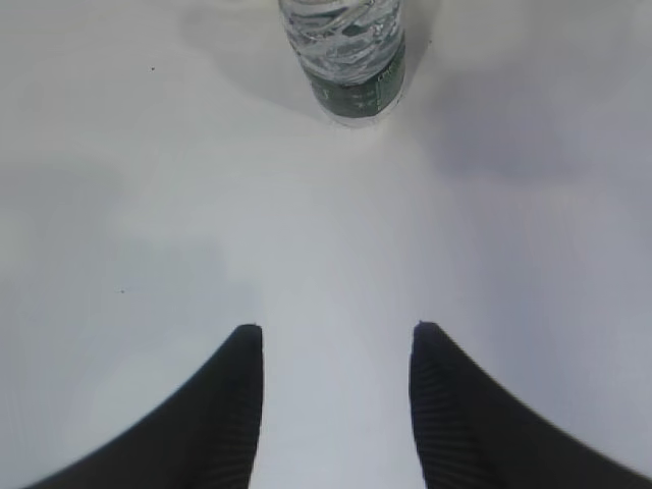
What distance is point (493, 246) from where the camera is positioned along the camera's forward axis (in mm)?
314

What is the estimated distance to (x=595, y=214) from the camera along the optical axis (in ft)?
1.00

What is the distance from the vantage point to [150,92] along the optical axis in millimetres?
368

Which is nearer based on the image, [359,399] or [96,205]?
[359,399]

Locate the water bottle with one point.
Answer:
(345, 56)

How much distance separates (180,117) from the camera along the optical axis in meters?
0.36

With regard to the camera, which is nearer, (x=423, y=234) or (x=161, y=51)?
(x=423, y=234)

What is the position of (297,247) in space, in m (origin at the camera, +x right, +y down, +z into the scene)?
(-0.019, 0.013, 0.335)

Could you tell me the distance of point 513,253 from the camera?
0.31m

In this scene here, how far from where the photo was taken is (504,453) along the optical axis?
0.226ft

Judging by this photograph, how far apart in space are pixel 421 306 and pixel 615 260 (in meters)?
0.12

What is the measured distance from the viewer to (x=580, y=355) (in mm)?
297

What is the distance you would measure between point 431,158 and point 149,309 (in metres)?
0.22

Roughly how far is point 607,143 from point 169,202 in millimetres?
289

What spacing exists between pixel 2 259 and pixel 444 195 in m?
0.32

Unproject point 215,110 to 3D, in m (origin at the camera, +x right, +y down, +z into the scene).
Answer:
(-0.079, -0.084, 0.358)

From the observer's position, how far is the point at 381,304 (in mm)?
320
